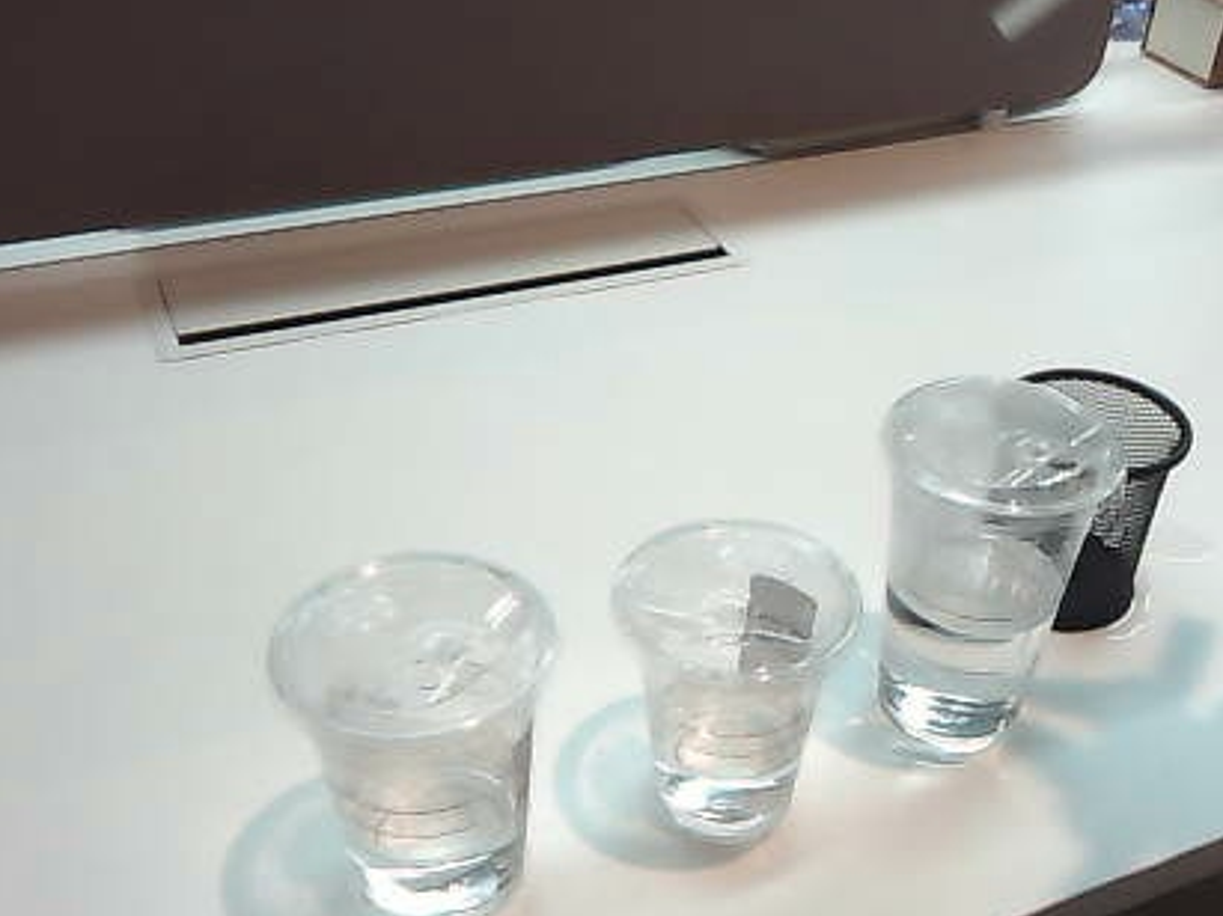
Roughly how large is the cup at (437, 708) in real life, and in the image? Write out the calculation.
Actual size ≈ 13.9 cm
Edge pixels: (373, 561), (515, 886)
Apparent size = √((515 - 373)² + (886 - 561)²) = 355 px
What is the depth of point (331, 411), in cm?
79.2
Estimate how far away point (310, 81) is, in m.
0.901
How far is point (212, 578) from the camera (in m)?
0.672
